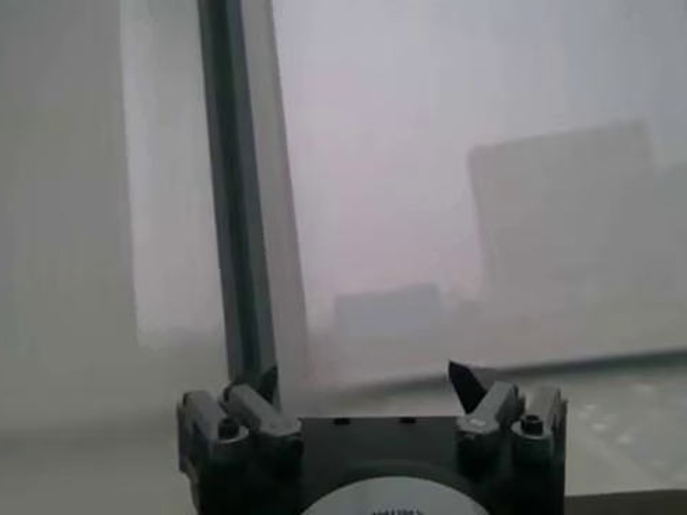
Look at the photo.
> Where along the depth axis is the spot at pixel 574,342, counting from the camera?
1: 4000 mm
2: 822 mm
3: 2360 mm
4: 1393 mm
2
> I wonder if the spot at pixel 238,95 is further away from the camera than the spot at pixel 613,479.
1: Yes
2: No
1
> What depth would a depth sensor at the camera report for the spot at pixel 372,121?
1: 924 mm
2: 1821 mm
1
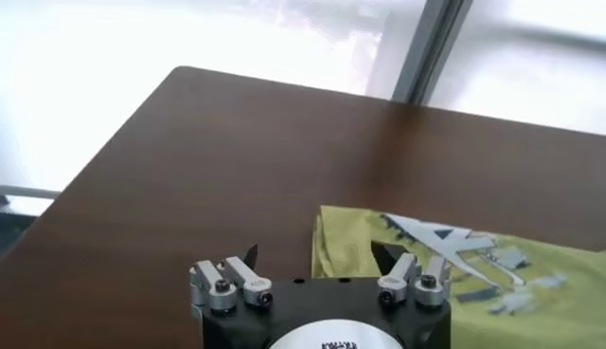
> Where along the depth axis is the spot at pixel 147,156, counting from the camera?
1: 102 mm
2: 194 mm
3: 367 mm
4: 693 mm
3
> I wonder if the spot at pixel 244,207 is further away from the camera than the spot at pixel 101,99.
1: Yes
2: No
2
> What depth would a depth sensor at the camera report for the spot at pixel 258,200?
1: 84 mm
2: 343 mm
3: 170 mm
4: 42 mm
2
